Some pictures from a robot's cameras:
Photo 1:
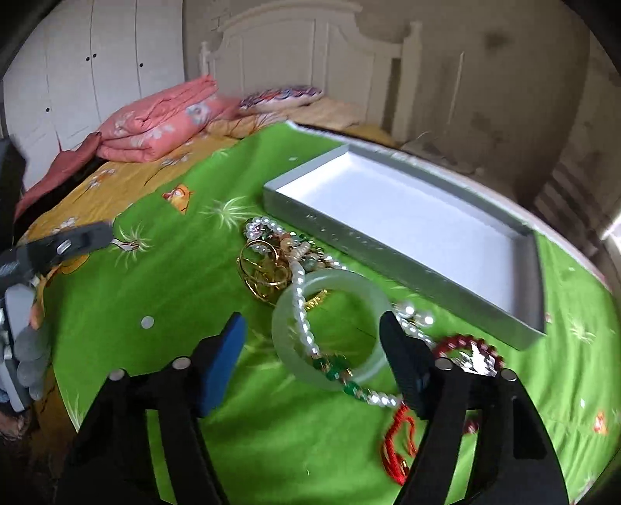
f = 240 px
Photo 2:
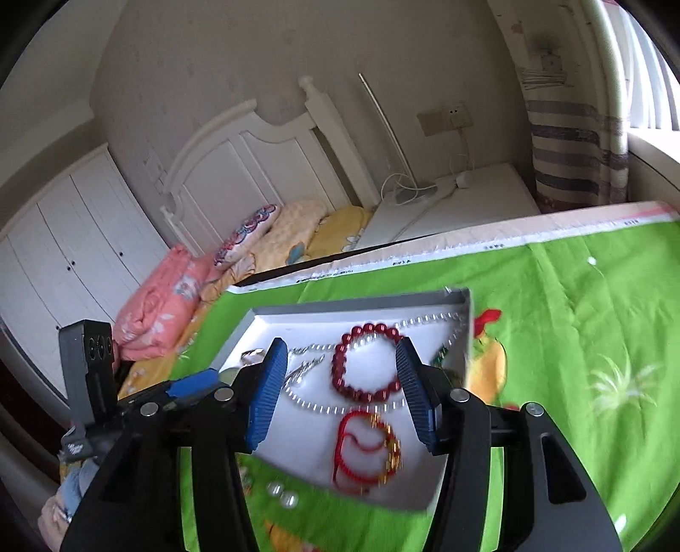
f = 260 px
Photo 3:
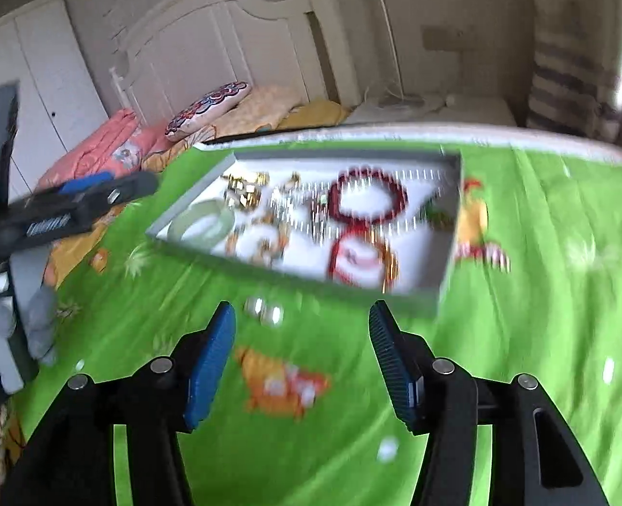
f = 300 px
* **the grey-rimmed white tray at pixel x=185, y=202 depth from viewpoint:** 32.7 cm
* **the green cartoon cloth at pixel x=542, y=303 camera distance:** 15.1 cm
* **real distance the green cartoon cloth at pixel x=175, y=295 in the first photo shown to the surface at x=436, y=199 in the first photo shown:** 30.8 cm
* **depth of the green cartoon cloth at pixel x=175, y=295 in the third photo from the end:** 17.0 cm
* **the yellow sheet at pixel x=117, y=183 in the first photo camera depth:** 66.9 cm
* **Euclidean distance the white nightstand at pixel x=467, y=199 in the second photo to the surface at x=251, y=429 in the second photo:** 74.6 cm
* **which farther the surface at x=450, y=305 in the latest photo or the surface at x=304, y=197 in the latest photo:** the surface at x=304, y=197 in the latest photo
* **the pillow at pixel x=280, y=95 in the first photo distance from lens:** 78.2 cm
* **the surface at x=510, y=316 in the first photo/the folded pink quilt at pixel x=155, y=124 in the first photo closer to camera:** the surface at x=510, y=316 in the first photo
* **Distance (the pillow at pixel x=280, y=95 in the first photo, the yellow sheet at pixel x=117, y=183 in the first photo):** 73.4 cm
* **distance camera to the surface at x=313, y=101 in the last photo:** 104.0 cm
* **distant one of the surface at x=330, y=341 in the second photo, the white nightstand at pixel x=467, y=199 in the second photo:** the white nightstand at pixel x=467, y=199 in the second photo
